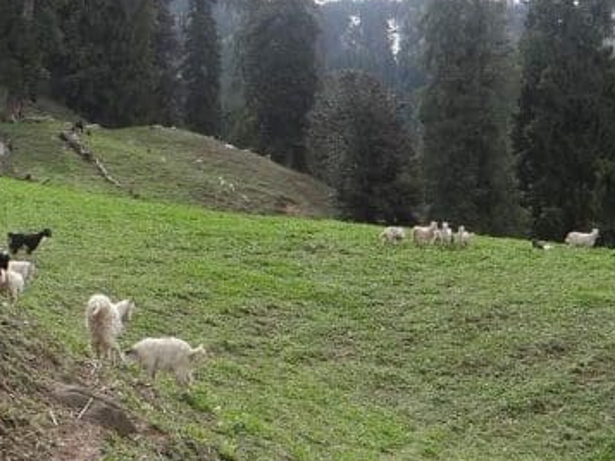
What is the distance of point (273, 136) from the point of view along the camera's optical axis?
6453 centimetres

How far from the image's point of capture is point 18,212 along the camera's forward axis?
2896 cm

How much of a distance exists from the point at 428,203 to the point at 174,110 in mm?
34137

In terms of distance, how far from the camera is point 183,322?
19.6 m

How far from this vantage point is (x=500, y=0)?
4929cm

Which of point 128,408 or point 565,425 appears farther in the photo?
point 565,425

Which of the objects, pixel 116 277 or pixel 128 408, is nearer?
pixel 128 408

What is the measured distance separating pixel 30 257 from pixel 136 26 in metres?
45.2

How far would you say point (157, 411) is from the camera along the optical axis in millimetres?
10376

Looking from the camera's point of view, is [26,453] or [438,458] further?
[438,458]

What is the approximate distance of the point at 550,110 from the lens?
46643 mm

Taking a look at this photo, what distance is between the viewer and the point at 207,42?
76.4 meters

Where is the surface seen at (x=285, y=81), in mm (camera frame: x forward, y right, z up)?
(63983, -1434, 10176)

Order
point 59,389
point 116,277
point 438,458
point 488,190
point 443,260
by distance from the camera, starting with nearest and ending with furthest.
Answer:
point 59,389 < point 438,458 < point 116,277 < point 443,260 < point 488,190

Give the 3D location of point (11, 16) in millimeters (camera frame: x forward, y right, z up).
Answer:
(52062, -15832, 11556)

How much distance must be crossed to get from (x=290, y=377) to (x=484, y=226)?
30.0 metres

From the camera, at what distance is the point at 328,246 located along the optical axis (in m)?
28.5

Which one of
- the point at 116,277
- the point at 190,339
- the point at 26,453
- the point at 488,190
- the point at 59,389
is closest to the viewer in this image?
the point at 26,453

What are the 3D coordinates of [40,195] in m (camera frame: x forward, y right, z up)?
(33.70, -9.28, 1.23)

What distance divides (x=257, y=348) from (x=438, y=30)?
109 feet

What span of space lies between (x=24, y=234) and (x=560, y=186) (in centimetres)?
3196

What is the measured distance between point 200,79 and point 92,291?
5954 cm

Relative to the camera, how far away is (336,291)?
78.5ft
